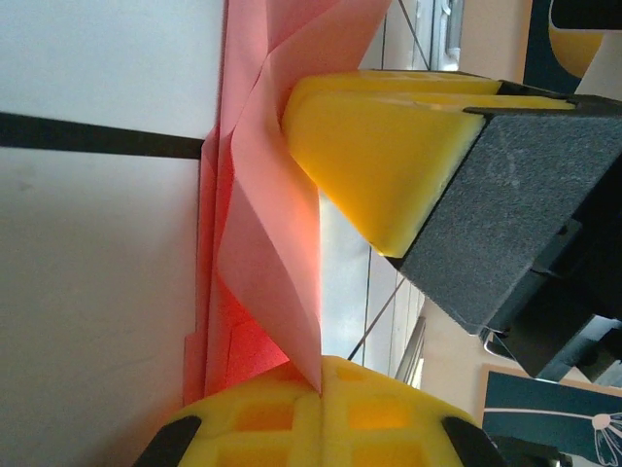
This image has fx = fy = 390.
Q: How far from the camera would you say point (598,122) is?
A: 7.3 cm from the camera.
Q: Tell me how far into the scene point (585,401) sits, measured from the camera.
A: I'd say 60.4 cm.
Q: how far between point (598,122) and point (302,224)
A: Looks like 6.6 cm.
Q: what is distance between point (615,184) and point (585,401)
A: About 68.6 cm.
Q: please estimate depth for point (302,224)
A: Roughly 10.0 cm.
